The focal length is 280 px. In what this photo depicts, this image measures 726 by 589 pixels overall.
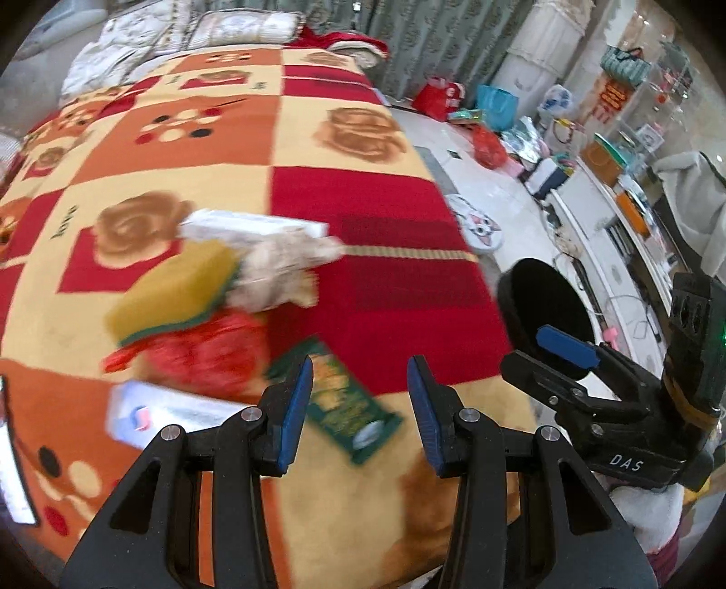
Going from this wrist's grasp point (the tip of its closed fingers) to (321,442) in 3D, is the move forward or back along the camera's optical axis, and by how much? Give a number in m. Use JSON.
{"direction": "forward", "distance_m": 0.040}

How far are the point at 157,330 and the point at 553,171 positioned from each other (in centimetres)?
202.6

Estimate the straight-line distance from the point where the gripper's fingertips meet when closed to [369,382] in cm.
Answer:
8.0

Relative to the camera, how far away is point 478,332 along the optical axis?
0.255m

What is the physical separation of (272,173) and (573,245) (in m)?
1.721

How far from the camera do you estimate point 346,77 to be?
0.554 m

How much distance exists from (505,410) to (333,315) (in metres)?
0.181

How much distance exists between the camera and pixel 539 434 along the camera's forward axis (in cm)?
6.5

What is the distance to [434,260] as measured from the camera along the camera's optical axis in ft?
0.939

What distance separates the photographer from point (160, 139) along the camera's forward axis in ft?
0.950

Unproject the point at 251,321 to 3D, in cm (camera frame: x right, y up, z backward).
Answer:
(-6.5, -1.6, -16.1)

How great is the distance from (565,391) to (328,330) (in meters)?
0.170

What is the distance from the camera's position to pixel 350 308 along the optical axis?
0.762ft

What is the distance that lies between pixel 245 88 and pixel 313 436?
1.997ft

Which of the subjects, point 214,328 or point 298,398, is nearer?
point 298,398

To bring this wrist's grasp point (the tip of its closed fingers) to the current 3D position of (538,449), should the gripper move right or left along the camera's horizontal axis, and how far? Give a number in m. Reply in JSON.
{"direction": "right", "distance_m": 0.052}

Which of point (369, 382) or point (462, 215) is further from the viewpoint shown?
point (462, 215)

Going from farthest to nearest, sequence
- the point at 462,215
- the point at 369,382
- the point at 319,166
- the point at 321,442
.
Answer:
the point at 462,215 → the point at 319,166 → the point at 369,382 → the point at 321,442

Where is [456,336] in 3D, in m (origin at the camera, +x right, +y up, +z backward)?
(0.089, -0.037, -0.245)

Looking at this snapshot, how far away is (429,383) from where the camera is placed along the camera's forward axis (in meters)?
0.096

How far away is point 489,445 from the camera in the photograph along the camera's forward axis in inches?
2.47

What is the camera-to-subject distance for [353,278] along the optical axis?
0.815ft

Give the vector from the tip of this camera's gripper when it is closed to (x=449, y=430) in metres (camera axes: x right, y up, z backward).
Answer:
(0.027, -0.005, 0.057)

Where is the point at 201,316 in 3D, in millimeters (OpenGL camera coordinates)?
(-83, -10, -130)

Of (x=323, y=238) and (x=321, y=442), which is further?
(x=323, y=238)

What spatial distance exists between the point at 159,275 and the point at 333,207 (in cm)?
19.7

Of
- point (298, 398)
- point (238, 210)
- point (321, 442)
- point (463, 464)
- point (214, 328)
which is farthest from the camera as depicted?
point (238, 210)
